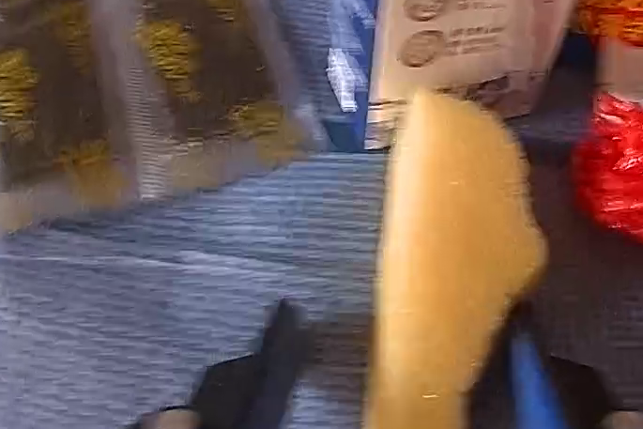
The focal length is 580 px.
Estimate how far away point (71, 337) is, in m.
0.113
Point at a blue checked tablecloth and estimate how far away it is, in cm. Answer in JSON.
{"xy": [118, 306], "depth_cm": 12.0}
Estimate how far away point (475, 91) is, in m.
0.151
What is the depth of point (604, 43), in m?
0.175
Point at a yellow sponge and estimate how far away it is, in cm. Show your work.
Position in the image: (445, 281)
Opposite edges: (374, 296), (512, 311)
Size in the image = √((512 - 374)² + (311 - 296)²) = 139 px
Real size ≈ 2.6 cm
Distance from the camera = focal length × real size / size in the image = 580 × 2.6 / 139 = 10.8 cm
